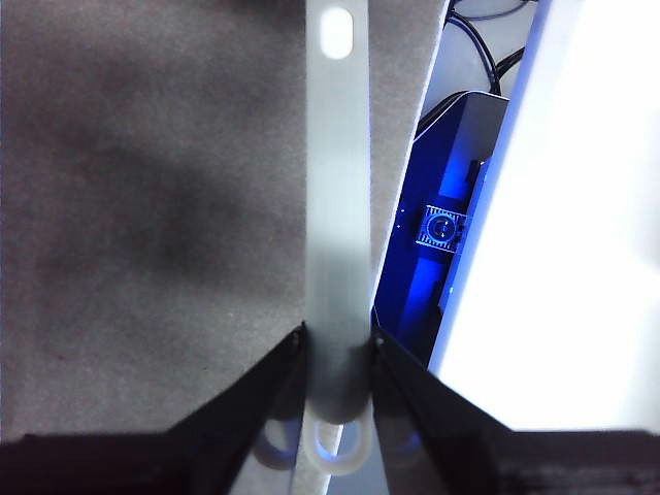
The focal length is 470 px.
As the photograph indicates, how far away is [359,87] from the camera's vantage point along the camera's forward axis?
0.118 meters

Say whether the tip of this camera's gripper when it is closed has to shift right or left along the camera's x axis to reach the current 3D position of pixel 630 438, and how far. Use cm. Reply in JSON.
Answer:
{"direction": "right", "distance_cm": 3.5}

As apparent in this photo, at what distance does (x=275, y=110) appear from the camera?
23.8 cm

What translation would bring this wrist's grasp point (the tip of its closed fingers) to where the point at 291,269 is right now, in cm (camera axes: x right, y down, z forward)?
(-2.4, -1.6, 10.8)

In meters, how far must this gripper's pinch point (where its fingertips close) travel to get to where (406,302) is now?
0.813

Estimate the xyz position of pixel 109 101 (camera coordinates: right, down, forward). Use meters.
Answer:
(-0.114, -0.074, 0.237)

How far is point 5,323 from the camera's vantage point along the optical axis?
0.787ft

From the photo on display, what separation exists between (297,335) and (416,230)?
817mm

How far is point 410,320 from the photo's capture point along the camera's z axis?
36.66 inches

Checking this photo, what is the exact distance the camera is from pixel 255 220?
0.240m

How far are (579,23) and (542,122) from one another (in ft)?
0.171

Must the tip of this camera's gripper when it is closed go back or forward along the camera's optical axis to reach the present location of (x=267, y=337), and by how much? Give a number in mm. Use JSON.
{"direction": "forward", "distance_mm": 109}

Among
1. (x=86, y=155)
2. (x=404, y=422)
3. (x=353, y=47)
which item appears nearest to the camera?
(x=404, y=422)

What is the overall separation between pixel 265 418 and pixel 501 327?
18.3 cm

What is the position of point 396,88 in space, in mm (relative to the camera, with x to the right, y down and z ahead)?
(30, -81, 238)

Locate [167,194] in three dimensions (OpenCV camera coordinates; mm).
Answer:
(-86, -27, 239)

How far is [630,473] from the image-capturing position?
0.052 meters

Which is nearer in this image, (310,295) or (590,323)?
(310,295)

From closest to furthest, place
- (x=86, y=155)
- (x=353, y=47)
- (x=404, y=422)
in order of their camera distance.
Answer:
(x=404, y=422) → (x=353, y=47) → (x=86, y=155)

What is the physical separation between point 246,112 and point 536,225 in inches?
6.24

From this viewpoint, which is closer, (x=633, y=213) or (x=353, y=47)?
(x=353, y=47)

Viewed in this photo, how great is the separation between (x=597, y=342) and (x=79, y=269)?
0.268 metres

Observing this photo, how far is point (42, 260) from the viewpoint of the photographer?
23.9 cm

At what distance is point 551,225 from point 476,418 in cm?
18.4

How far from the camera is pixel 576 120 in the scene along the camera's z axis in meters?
0.238

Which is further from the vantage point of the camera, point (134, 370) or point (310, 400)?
point (134, 370)

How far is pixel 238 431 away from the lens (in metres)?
0.079
